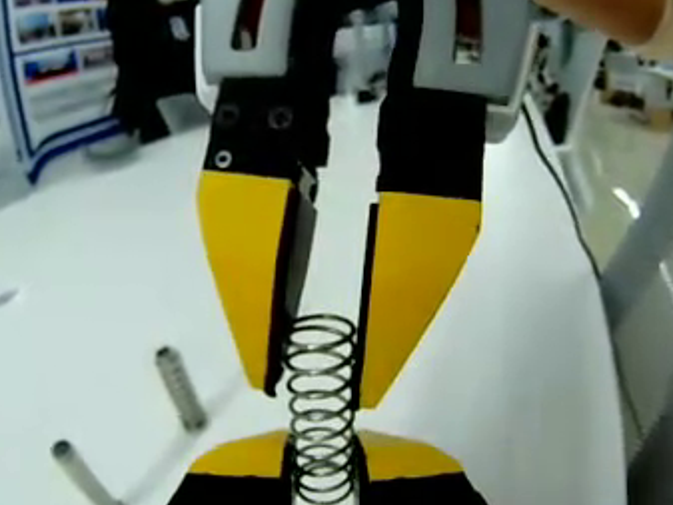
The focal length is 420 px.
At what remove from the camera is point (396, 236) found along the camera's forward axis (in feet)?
0.260

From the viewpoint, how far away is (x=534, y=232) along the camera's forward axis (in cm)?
42.2

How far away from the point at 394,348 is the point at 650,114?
530.4 cm

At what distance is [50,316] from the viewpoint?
0.354 m

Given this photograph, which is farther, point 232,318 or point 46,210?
point 46,210

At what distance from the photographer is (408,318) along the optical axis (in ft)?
0.264

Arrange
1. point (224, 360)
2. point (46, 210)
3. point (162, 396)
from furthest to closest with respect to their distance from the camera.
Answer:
point (46, 210) > point (224, 360) > point (162, 396)

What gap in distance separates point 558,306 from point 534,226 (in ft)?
0.516

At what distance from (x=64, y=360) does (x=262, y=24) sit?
0.326 m

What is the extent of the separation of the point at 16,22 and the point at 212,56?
2.484 metres

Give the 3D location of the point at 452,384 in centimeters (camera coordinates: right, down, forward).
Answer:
(7.2, 8.2, 24.9)

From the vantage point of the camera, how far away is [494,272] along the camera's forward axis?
1.181 ft

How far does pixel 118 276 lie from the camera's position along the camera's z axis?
16.58 inches

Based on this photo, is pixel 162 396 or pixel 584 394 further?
pixel 162 396

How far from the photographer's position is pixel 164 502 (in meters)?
0.183

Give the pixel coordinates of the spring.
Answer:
(318, 414)

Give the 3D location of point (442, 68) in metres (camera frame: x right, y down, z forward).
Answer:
(0.022, -0.038, 0.080)

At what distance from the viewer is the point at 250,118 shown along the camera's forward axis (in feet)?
0.279
